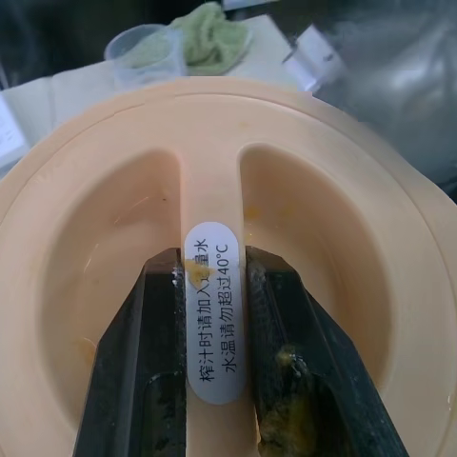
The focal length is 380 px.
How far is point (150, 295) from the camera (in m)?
0.075
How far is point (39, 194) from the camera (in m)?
0.107
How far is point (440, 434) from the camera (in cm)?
8.0
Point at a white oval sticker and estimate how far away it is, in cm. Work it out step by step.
Position in the image: (214, 299)
Opposite edges: (209, 222), (218, 403)
Size in pixels = √((218 - 209)² + (403 - 222)²) = 181 px
Physical size ≈ 4.0 cm
Distance = focal length · physical size / size in pixels = 380 · 4.0 / 181 = 8.4 cm
